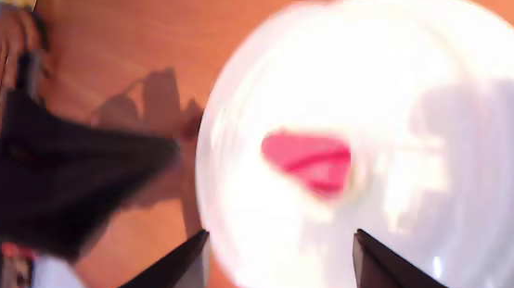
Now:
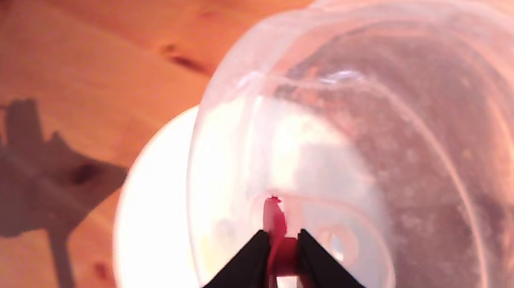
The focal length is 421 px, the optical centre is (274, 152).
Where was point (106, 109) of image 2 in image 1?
[212, 58]
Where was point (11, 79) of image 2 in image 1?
[128, 48]
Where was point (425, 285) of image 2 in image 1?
out of view
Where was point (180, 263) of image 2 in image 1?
[292, 202]
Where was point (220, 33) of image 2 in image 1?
out of view
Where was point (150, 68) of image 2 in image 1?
[253, 7]
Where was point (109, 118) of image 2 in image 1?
[216, 66]
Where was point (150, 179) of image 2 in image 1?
[257, 114]
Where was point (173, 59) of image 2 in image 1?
out of view
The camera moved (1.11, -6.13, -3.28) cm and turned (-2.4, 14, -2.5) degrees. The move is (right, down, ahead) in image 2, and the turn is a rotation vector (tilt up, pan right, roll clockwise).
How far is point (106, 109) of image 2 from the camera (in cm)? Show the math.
In image 1: (212, 58)
Lens distortion: small
Without the rotation = (212, 58) rotated by (2.4, -14, 2.5) degrees = (104, 27)
Disparity in y = 27 - 109 = -82 px
Pixels from centre = 27 - 152 = -125 px
Depth = (focal length × move down - pixels from centre × move ahead) / disparity = (421 × (-6.13) - (-125) × (-3.28)) / (-82) = (-2580.73 - 410) / (-82) = -2990.73 / (-82) = 36.5 cm
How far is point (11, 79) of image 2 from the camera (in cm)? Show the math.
In image 1: (128, 48)
Lens distortion: small
Without the rotation = (128, 48) rotated by (2.4, -14, 2.5) degrees = (3, 5)
Disparity in y = 5 - 79 = -74 px
Pixels from centre = 5 - 152 = -147 px
Depth = (focal length × move down - pixels from centre × move ahead) / disparity = (421 × (-6.13) - (-147) × (-3.28)) / (-74) = (-2580.73 - 482.16) / (-74) = -3062.89 / (-74) = 41.4 cm
